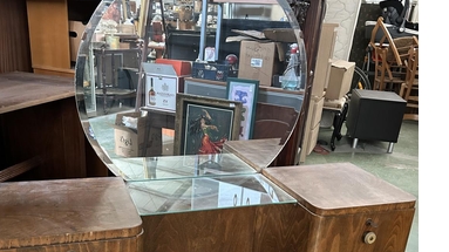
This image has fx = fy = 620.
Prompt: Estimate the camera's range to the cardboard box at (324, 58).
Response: 3.62m

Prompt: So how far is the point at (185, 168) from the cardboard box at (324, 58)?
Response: 2.01m

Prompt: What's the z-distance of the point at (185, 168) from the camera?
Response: 1.92m

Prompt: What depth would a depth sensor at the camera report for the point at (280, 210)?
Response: 1.95m

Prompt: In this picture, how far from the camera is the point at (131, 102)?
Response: 1.83m

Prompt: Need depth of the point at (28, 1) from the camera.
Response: 2.66m

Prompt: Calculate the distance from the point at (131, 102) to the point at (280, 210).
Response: 0.57m

